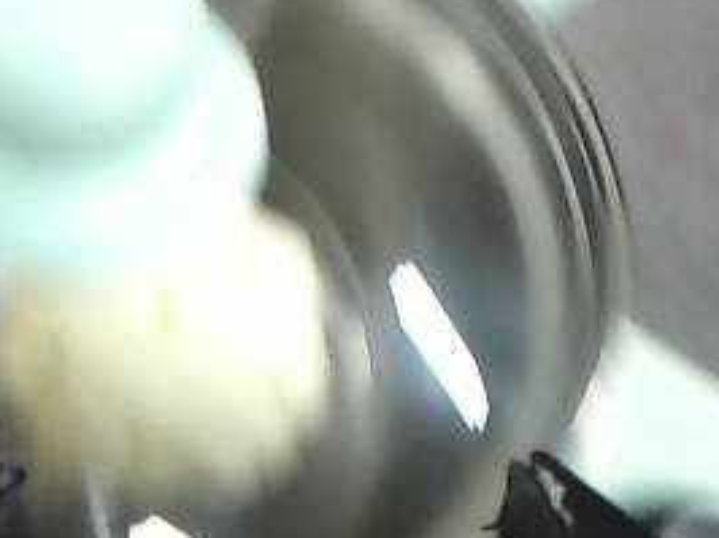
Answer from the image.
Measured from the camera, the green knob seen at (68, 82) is 13.4 cm away.
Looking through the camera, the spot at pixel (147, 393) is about 19.5 cm away.
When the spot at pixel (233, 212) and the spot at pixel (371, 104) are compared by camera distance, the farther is the spot at pixel (371, 104).
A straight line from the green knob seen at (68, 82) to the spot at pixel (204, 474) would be 8.5 cm long.
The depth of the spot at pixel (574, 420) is 18.0 cm.
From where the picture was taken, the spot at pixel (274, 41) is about 23.2 cm away.
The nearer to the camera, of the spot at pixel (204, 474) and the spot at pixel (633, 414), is the spot at pixel (204, 474).
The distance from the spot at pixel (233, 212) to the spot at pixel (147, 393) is 4.6 cm.
